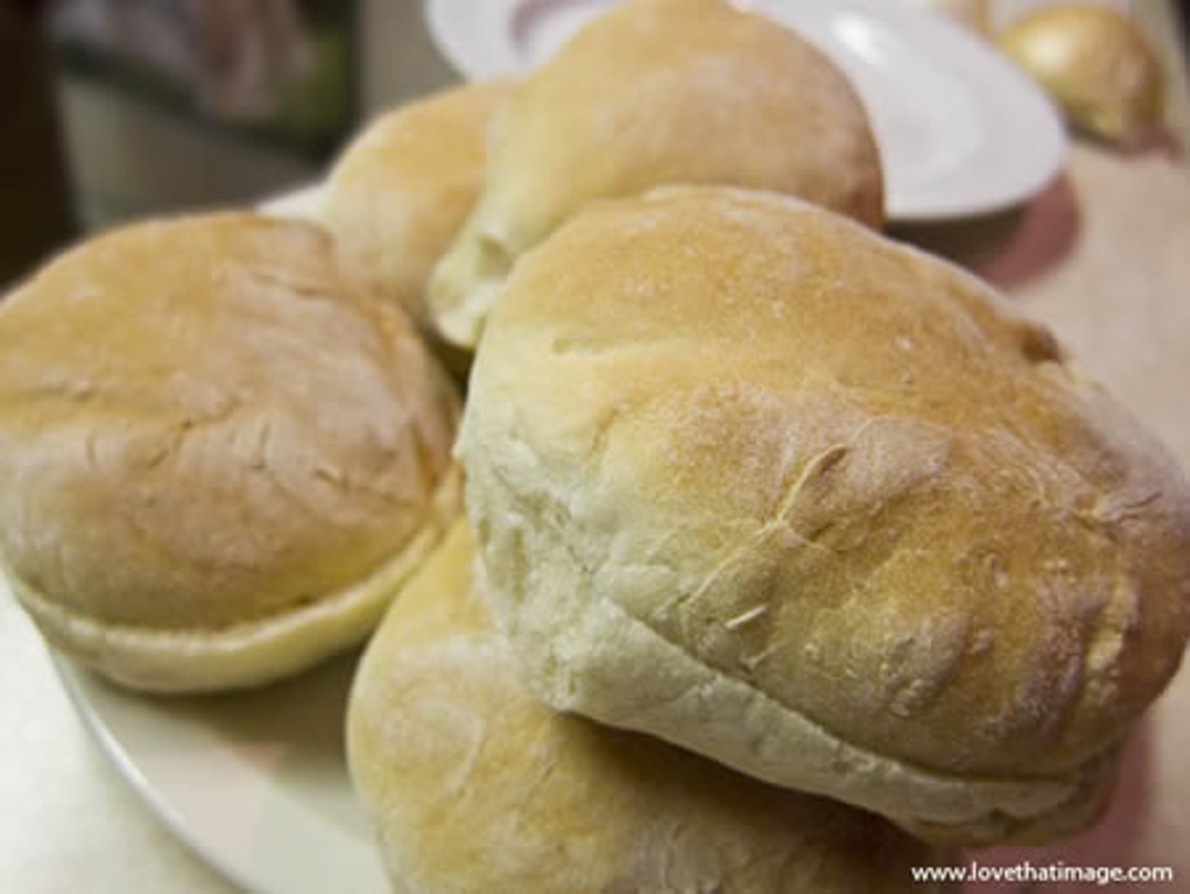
Relative to the camera, the bread roll at pixel (411, 189) sits at a depth of 18.4 inches.
